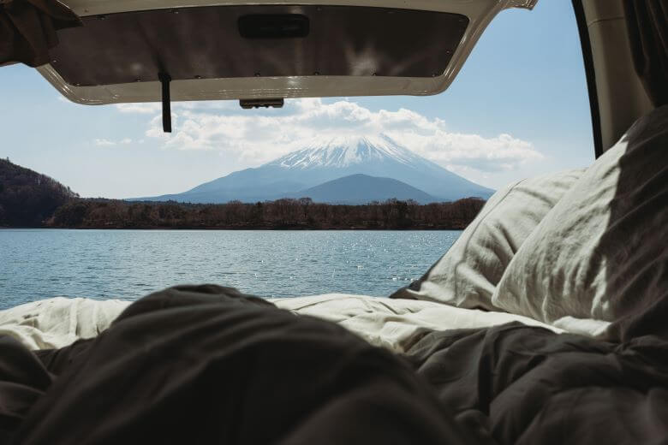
How far from the camera would you say the white pillow at pixel [490, 244] is? Use cm. Answer in a sentence. Answer: Seen from the camera, the white pillow at pixel [490, 244] lies at a depth of 141 cm.
